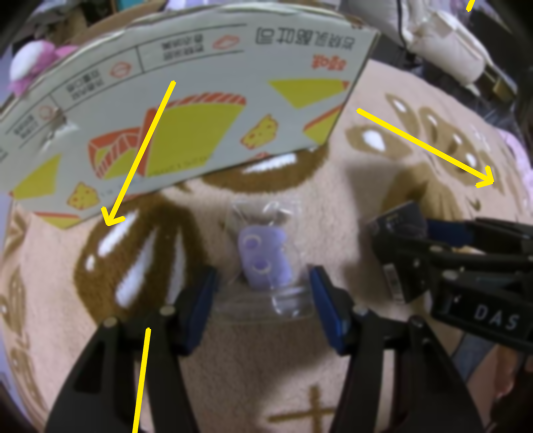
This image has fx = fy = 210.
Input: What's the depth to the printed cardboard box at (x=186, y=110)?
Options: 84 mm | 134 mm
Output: 84 mm
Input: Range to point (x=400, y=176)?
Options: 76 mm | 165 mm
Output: 165 mm
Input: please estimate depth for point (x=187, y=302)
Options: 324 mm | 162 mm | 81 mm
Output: 81 mm
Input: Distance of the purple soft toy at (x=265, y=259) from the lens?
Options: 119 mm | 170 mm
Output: 119 mm
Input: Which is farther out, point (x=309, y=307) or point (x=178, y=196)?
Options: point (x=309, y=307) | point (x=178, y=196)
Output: point (x=178, y=196)
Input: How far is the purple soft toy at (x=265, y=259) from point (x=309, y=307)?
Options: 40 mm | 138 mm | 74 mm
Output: 40 mm
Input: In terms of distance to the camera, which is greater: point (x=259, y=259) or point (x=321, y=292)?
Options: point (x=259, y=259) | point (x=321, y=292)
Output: point (x=259, y=259)
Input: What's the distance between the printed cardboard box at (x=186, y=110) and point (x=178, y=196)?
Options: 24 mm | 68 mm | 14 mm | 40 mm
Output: 68 mm
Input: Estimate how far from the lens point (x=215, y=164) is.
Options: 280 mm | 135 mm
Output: 135 mm
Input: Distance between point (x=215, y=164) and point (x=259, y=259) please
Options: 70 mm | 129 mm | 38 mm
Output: 70 mm
